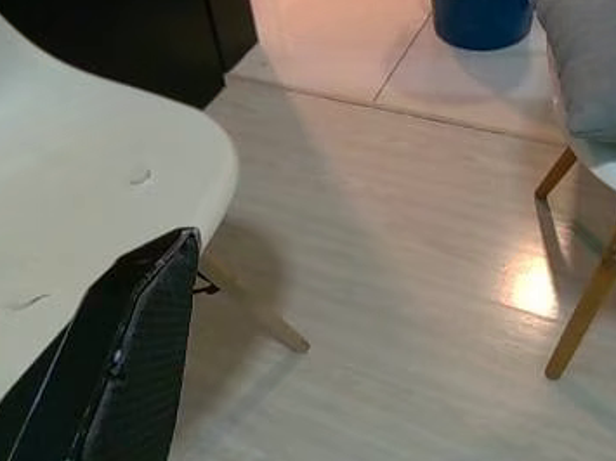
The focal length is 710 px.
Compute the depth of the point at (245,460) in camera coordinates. ~95.7cm.
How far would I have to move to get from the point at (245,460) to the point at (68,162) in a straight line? ~44.5cm.
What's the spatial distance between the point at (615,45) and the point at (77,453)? ~67.9cm.
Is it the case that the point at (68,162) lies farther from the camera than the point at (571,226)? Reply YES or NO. NO.
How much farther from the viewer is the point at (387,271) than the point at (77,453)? ~105.8cm.
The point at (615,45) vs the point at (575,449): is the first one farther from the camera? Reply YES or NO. NO.
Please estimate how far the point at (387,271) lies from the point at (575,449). ~37.7cm.
